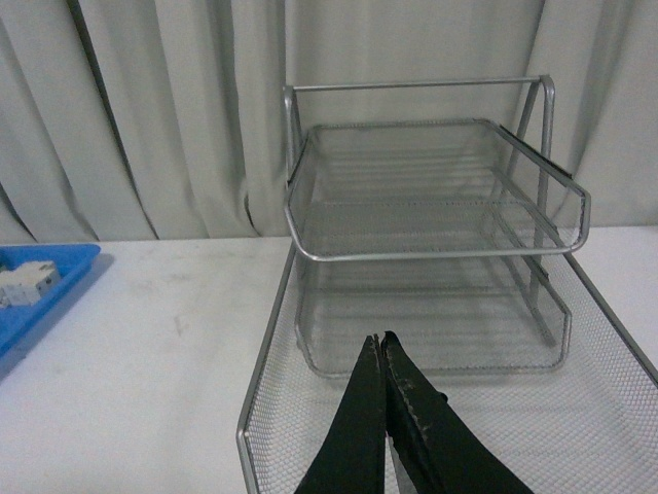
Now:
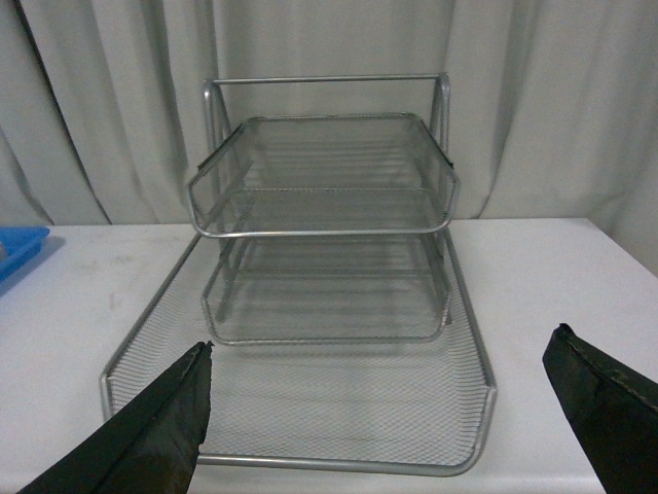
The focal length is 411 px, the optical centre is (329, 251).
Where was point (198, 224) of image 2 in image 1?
moved
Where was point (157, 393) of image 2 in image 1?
on the gripper
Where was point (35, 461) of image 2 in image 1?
out of view
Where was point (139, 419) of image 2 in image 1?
on the gripper
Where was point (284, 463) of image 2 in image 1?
out of view
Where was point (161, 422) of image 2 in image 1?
on the gripper
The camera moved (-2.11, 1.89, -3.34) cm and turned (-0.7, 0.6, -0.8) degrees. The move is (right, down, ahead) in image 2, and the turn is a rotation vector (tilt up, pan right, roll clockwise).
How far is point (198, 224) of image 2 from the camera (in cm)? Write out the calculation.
In image 1: it moved, so can't triangulate
Depth ≈ 36.7 cm
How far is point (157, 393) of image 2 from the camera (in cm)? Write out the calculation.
In image 1: it moves with the camera, so can't triangulate
Depth ≈ 7.9 cm
